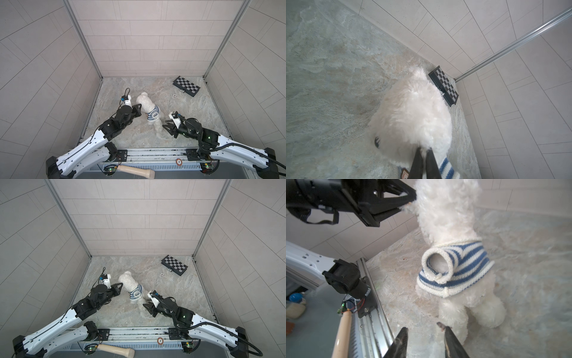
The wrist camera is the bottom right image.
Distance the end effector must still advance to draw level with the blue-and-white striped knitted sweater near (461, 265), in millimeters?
69 mm.
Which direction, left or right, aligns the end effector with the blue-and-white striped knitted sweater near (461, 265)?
Right.
